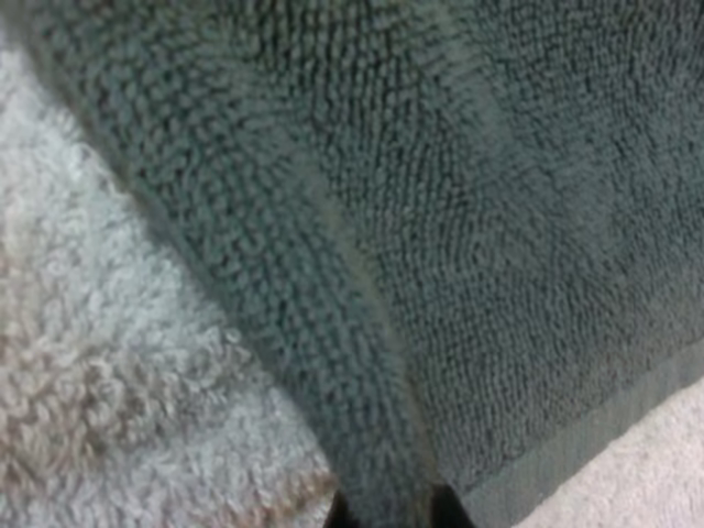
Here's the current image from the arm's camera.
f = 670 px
[request] Give me the depth of the point at (15, 304). I need it in inches. Roughly is fine. Number only.
[reply] 3
[request] Depth reading at the point at (668, 444)? I need it in inches. Roughly is fine. Number only.
[reply] 7
[request] Say the depth of the point at (46, 235). I need it in inches. Roughly is fine. Number only.
[reply] 3
